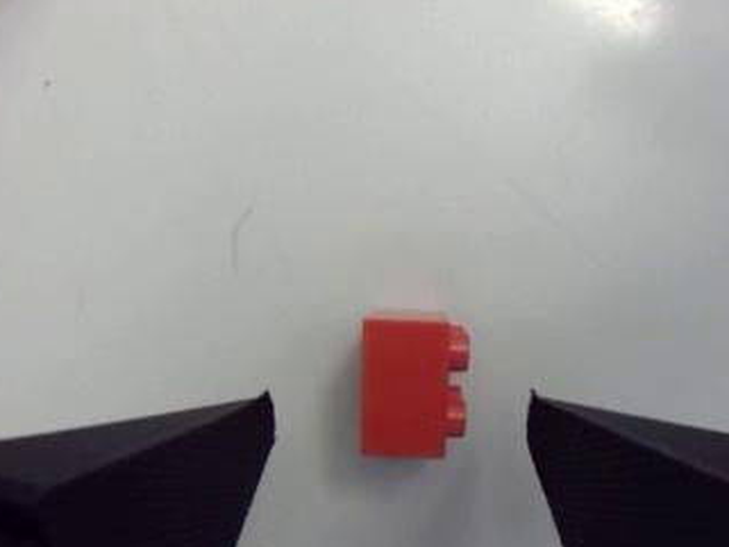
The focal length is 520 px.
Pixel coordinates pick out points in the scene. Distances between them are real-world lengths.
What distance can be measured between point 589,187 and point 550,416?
7.3 centimetres

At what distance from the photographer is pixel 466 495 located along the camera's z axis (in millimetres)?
140

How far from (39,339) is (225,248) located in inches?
3.27

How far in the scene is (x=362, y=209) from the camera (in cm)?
14.3

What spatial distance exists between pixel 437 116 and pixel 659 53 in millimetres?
76

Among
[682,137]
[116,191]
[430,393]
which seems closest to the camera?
[430,393]

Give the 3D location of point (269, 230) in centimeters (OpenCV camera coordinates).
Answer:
(-2.8, -1.2, 14.7)

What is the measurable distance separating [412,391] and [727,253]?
107 mm

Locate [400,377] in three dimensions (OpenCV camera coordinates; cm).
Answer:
(0.8, 2.3, 11.1)

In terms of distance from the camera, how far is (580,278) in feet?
0.445

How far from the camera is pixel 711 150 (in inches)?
5.10

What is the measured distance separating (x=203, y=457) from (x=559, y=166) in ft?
0.385

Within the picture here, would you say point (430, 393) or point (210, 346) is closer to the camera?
point (430, 393)

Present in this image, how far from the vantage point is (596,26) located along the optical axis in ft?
0.440

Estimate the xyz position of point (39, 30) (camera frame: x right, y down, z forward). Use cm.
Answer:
(-13.2, -9.7, 16.0)

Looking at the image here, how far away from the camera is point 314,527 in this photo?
0.146 meters

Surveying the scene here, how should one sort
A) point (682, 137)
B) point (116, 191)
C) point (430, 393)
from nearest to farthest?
point (430, 393) < point (682, 137) < point (116, 191)

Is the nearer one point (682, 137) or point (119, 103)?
point (682, 137)

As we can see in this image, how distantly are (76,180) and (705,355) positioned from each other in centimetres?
21.2

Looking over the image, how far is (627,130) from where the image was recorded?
5.25 inches

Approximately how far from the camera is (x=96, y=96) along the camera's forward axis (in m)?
0.156

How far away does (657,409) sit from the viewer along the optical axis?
13.2cm

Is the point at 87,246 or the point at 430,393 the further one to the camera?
the point at 87,246
